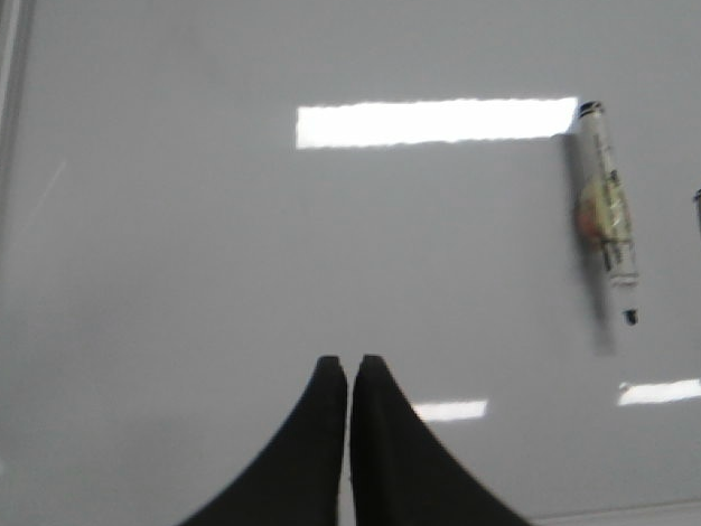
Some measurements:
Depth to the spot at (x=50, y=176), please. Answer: 28 cm
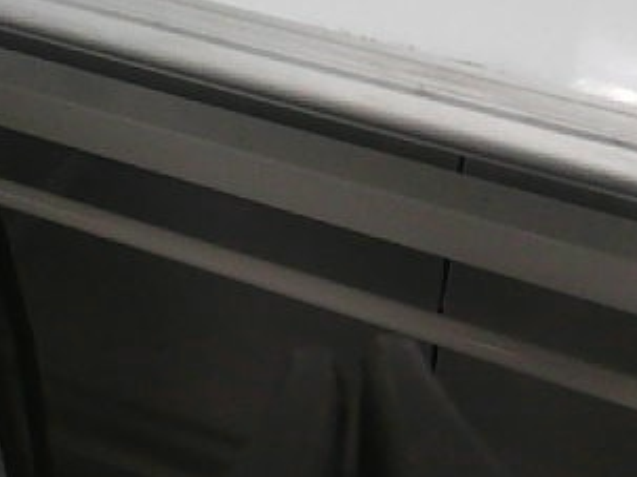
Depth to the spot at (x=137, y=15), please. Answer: 26 cm
